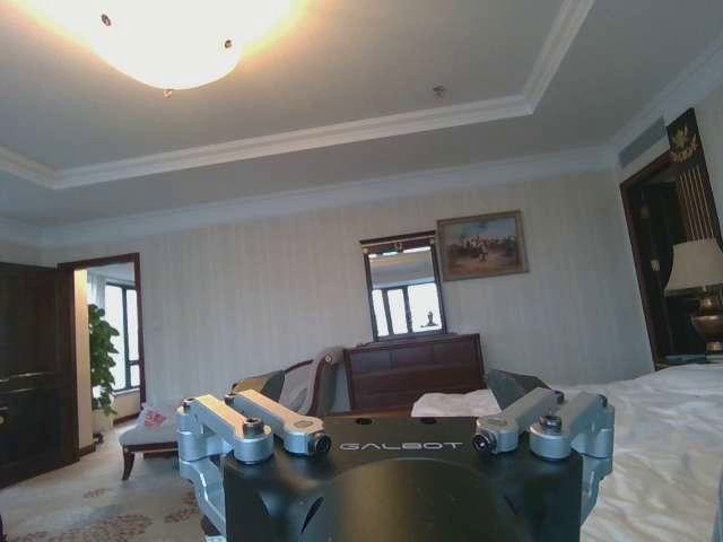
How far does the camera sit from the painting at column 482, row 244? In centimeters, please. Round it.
430 cm
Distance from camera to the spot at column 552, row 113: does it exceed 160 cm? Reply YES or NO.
YES
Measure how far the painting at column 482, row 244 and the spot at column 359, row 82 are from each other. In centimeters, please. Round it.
205 cm
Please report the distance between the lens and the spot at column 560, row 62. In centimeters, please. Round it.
278 cm
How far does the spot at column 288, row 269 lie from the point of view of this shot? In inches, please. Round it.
174 in
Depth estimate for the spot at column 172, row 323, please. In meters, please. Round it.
4.39 m
